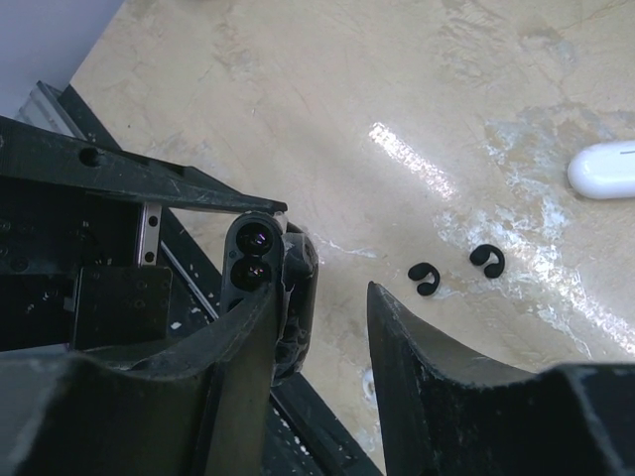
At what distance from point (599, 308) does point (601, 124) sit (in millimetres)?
136

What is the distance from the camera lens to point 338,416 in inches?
13.15

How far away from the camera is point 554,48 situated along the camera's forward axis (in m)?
0.306

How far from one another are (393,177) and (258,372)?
0.886 feet

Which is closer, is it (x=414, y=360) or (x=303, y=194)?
(x=414, y=360)

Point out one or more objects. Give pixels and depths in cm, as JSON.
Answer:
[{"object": "white oval case", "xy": [603, 168], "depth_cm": 26.3}]

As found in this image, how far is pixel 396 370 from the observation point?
8.5cm

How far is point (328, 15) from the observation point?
390 millimetres

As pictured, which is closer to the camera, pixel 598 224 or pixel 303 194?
pixel 598 224

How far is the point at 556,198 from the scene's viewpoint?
0.292 metres

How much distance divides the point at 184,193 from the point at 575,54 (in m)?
0.315

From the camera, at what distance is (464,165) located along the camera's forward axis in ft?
1.053

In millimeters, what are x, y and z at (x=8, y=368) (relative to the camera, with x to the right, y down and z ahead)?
(-27, 11, 33)

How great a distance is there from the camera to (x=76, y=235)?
0.582 feet

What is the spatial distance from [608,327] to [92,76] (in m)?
0.635

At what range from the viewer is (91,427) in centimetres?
3.6

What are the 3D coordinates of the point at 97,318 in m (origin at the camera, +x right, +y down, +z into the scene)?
(-0.108, 0.036, 0.184)

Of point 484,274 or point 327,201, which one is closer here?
point 484,274
